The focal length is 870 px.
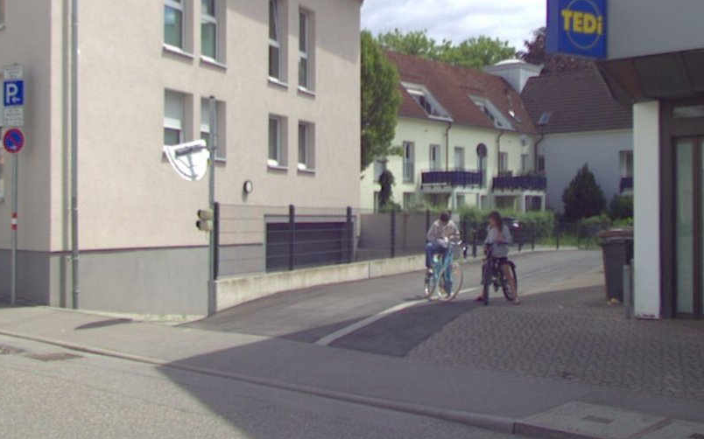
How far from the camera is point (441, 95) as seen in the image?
53.3 metres

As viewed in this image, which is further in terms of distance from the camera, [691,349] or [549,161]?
[549,161]

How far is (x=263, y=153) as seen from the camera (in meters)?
20.3

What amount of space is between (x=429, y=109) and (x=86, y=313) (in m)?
40.1

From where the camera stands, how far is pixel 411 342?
9.67 meters

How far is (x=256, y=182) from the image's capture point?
20.0 metres

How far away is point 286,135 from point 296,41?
240cm

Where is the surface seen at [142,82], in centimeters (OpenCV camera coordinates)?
(-388, -246, 1598)

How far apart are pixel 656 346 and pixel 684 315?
1505mm

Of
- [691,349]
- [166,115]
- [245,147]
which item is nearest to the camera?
[691,349]

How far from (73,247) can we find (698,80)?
9.63 meters

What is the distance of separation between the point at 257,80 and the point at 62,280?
769cm

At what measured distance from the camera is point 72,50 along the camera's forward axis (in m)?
14.1

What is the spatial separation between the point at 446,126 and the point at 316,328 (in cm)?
4069

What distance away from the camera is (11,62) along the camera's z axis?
1414 centimetres

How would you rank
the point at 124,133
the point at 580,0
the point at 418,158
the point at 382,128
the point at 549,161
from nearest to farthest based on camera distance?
the point at 580,0 < the point at 124,133 < the point at 382,128 < the point at 418,158 < the point at 549,161

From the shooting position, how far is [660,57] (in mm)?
9330

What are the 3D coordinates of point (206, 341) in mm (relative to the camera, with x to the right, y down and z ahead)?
(-1715, 1394, 10246)

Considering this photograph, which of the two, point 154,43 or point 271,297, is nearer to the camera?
point 271,297

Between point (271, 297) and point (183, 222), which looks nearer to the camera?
point (271, 297)

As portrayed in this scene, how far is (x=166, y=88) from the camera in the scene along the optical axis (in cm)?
1678

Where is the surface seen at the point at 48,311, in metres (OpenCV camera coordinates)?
(-4.65, 1.38, 13.28)

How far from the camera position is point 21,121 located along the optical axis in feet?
45.4
